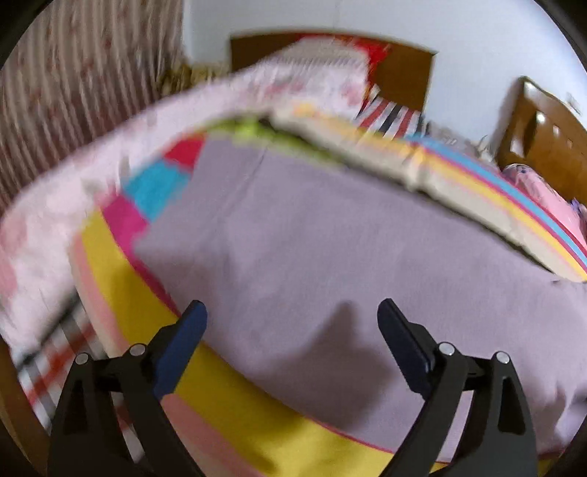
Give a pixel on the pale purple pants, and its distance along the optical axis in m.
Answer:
[312,249], 0.163 m

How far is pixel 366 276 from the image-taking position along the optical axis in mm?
151

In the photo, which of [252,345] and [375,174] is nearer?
[252,345]

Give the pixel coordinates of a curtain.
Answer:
[80,73]

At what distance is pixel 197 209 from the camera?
190 millimetres

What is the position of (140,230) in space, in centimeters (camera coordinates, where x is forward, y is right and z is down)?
(18.5, -14.8, -0.8)

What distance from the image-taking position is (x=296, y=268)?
15.5 centimetres

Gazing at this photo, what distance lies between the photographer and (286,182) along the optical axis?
201mm

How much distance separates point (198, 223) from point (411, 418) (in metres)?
0.213

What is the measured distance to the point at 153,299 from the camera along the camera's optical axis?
0.147 m

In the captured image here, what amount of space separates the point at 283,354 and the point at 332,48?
1289 millimetres

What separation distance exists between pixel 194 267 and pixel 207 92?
41.28 inches

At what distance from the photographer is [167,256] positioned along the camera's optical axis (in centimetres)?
16.5

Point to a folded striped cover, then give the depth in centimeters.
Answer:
(478, 184), 28.1 centimeters

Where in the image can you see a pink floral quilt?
[65,190]

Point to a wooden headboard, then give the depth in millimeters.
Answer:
(403,76), 1016 millimeters

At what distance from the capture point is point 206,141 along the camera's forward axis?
10.13 inches

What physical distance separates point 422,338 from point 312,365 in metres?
0.067

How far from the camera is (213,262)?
16.1 centimetres

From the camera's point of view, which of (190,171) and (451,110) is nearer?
(190,171)

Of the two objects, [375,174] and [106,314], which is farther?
[375,174]

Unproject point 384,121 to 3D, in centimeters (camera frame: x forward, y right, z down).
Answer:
(93.0, 43.7, -56.4)
